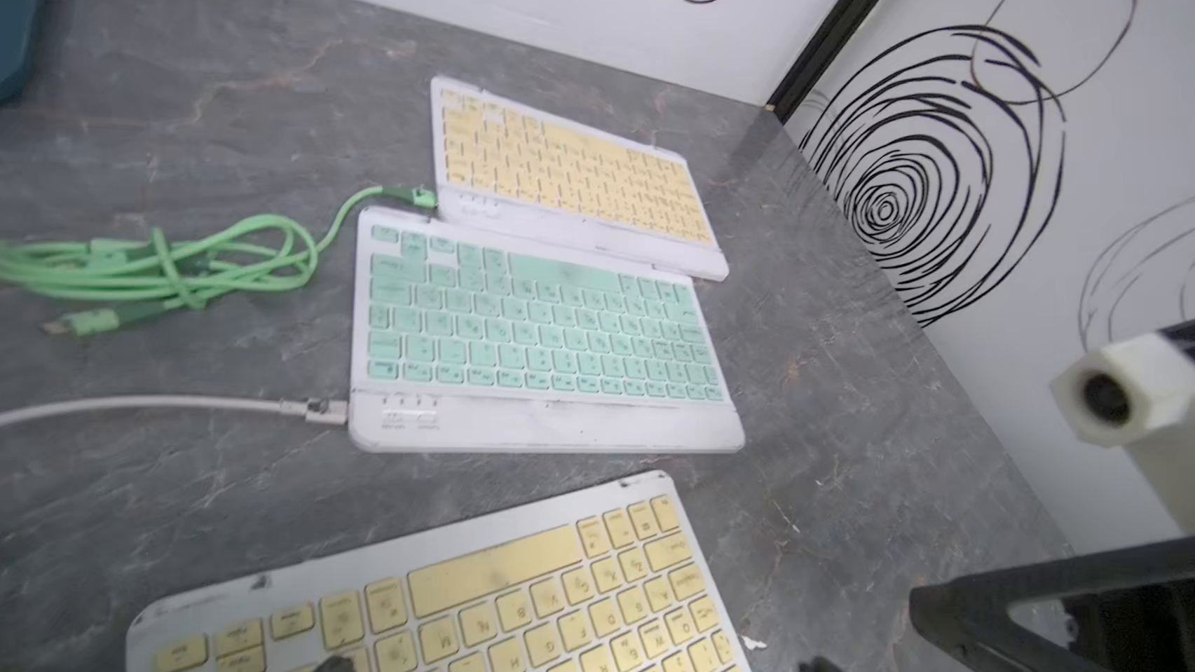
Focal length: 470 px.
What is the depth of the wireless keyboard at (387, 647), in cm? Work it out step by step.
True span: about 25.8 cm
Opposite edges: (127, 647), (739, 647)
Span in the image = 739 - 127 = 612 px
Distance = focal length * true span / span in the image = 470 * 25.8 / 612 = 19.8 cm
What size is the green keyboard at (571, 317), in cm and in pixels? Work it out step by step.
True span: about 23.1 cm
Opposite edges: (367, 301), (704, 328)
Span in the image = sqrt((704 - 367)^2 + (328 - 301)^2) = 338 px
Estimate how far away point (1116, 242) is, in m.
0.434
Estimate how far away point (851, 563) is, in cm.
31.5
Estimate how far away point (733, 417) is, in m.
0.326
